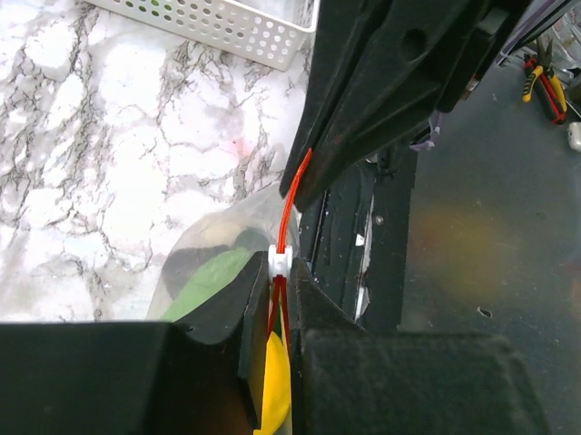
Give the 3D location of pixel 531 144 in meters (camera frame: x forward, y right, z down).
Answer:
(0.651, 0.442, -0.143)

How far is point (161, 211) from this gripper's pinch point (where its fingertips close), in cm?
27.0

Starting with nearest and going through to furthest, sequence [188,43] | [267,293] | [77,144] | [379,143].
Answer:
[267,293] → [379,143] → [77,144] → [188,43]

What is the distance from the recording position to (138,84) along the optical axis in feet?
1.374

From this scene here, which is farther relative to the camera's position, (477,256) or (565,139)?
(565,139)

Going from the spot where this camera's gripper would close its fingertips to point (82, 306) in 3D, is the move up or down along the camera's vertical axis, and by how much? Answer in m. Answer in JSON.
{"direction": "down", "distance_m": 0.060}

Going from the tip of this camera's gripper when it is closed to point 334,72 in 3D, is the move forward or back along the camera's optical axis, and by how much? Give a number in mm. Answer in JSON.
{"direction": "back", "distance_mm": 23}

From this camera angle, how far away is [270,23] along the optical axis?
16.71 inches

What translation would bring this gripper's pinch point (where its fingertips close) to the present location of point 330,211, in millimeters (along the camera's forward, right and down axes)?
(308, 55, -32)

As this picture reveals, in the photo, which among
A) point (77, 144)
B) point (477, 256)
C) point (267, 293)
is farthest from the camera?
point (477, 256)

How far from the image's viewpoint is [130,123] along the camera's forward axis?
0.400 meters

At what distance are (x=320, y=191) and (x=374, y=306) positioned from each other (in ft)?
1.021

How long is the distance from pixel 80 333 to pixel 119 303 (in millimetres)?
345

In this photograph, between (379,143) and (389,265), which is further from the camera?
(389,265)

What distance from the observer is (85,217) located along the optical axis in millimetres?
353

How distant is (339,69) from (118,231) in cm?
31.1

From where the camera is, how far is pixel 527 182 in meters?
0.611

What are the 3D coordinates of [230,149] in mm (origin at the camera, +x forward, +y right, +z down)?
(434, -77, -89)

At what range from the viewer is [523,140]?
647mm

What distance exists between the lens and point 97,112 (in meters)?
0.391

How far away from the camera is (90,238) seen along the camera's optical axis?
1.141 ft

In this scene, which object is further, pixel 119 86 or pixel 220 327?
pixel 119 86

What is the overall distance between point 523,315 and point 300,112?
432 mm

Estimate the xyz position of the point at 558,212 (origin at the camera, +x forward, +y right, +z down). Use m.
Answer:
(0.613, 0.464, -0.016)

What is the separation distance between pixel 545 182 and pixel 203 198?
597mm

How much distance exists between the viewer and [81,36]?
1.356 feet

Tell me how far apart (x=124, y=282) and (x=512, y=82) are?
2.536 feet
